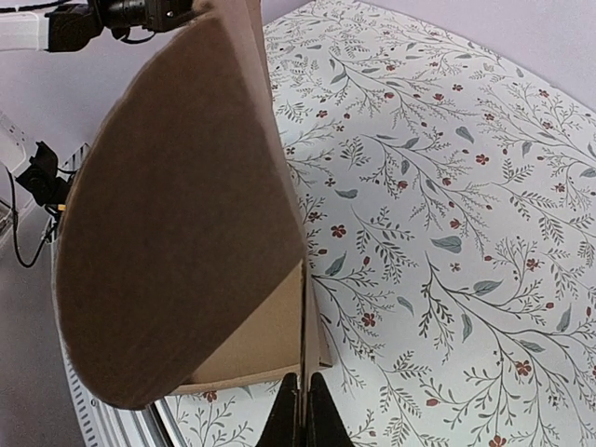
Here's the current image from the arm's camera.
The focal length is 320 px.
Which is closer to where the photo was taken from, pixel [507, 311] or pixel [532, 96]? pixel [507, 311]
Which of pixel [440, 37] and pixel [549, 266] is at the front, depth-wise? pixel [549, 266]
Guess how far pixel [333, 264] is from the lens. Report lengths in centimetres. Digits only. 33
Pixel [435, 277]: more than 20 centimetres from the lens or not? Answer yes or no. Yes.
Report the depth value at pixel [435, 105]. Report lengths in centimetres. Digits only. 40
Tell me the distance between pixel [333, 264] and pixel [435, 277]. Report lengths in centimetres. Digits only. 11
